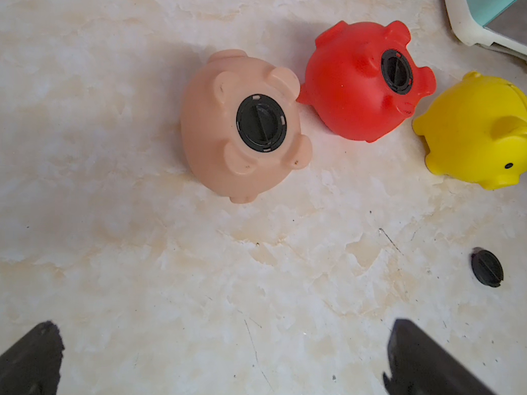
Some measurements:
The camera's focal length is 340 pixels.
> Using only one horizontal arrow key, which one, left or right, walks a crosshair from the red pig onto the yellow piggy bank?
Right.
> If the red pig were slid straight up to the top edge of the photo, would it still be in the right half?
Yes.
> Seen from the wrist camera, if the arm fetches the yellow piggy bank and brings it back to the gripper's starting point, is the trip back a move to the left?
Yes.
